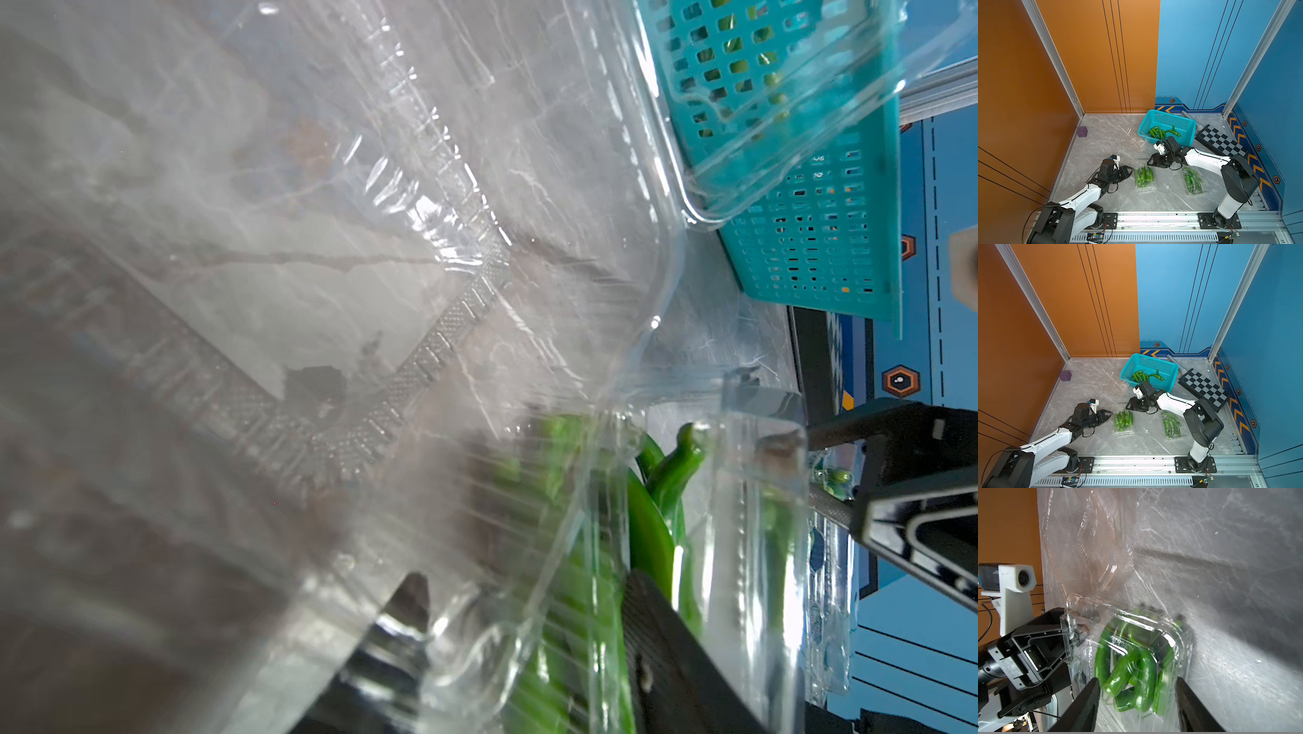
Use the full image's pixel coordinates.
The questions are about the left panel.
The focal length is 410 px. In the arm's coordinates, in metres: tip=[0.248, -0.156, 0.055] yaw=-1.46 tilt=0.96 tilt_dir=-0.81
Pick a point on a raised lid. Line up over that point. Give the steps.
Raised lid: pixel (337, 318)
Spot straight below the gripper: (425, 547)
Offset right in the image ≈ -0.027 m
Offset up in the image ≈ 0.061 m
Image right, in the arm's axes = (cos(yaw), sin(yaw)) = (cos(-1.46), sin(-1.46)) = (0.111, -0.994)
Image up, in the arm's axes = (-sin(yaw), cos(yaw)) = (0.994, 0.111)
Move = offset right × image right + offset up × image up = -0.027 × (0.111, -0.994) + 0.061 × (0.994, 0.111) = (0.058, 0.034) m
Target = tip + move = (0.248, -0.156) + (0.058, 0.034) = (0.306, -0.122) m
Distance to move = √(0.058² + 0.034²) = 0.067 m
Already lined up (within 0.02 m)? 0.067 ≥ 0.02, so no
